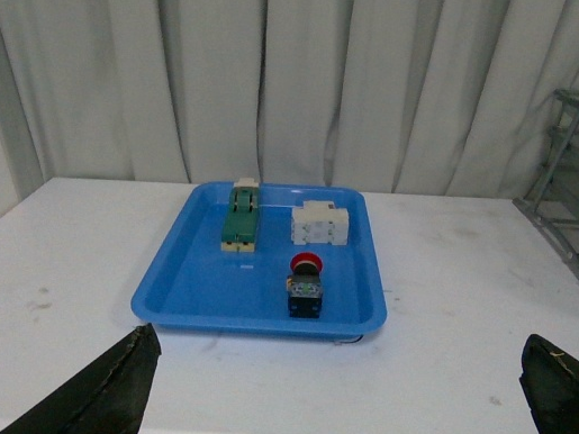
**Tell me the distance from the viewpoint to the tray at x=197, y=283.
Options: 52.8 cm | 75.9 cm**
52.8 cm

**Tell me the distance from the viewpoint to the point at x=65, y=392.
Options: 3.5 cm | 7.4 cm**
7.4 cm

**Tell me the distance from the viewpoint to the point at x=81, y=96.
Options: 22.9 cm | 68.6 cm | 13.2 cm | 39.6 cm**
68.6 cm

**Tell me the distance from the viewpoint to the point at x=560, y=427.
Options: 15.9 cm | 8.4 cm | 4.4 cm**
8.4 cm

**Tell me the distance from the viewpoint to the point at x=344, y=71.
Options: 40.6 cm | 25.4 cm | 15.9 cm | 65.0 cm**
65.0 cm

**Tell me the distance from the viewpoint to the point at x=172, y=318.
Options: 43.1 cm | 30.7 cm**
43.1 cm

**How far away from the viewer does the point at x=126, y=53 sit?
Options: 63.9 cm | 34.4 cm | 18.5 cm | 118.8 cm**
63.9 cm

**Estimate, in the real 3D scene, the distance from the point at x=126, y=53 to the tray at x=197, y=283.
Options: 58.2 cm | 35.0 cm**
35.0 cm

